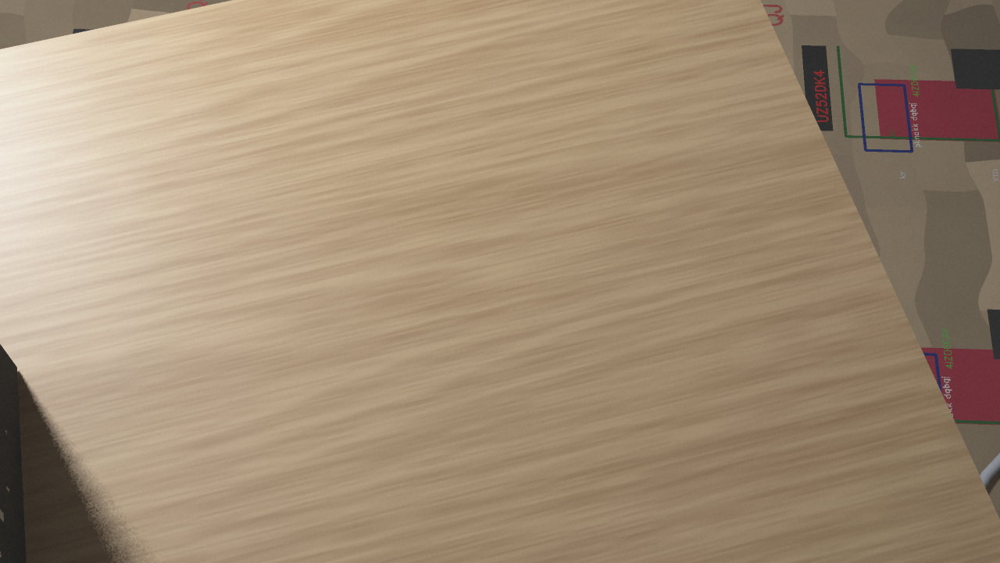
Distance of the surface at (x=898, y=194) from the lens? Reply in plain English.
The picture puts the surface at (x=898, y=194) at a depth of 97.3 cm.

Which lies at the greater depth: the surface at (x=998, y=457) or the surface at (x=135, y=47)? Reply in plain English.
Out of the surface at (x=998, y=457) and the surface at (x=135, y=47), the one further from the camera is the surface at (x=998, y=457).

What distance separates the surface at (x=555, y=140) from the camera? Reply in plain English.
In camera coordinates, the surface at (x=555, y=140) has a depth of 42.2 cm.

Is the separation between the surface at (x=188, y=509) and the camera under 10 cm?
no

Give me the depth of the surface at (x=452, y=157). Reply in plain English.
The distance between the camera and the surface at (x=452, y=157) comes out to 42.0 cm.

